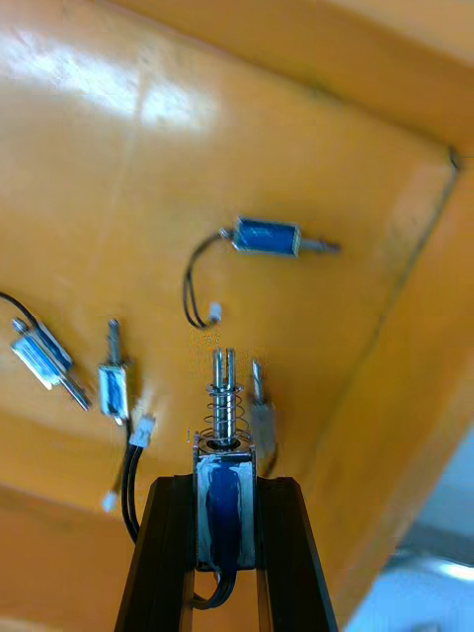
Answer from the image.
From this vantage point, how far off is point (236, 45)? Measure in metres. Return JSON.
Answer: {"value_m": 0.167}
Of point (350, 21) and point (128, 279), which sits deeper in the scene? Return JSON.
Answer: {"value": "point (128, 279)"}
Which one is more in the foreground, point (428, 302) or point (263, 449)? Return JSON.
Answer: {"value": "point (428, 302)"}
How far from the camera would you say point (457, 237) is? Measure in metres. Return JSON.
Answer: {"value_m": 0.178}
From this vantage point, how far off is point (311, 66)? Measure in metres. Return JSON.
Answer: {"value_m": 0.162}
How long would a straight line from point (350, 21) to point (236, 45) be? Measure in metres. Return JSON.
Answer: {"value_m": 0.055}
